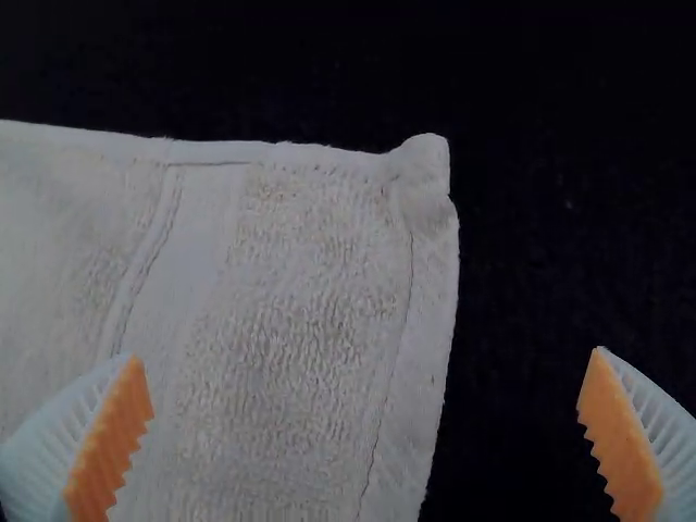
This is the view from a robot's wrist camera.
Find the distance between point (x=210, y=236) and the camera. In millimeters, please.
157 mm, roughly.

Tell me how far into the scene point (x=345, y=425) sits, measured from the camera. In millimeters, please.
Approximately 133 mm.

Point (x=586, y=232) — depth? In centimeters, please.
It's roughly 14.8 cm from the lens.

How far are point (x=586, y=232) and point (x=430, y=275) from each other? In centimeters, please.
4.5 cm or so.

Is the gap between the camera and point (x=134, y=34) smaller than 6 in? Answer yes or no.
no

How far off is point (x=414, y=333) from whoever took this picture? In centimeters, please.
13.9 cm from the camera.

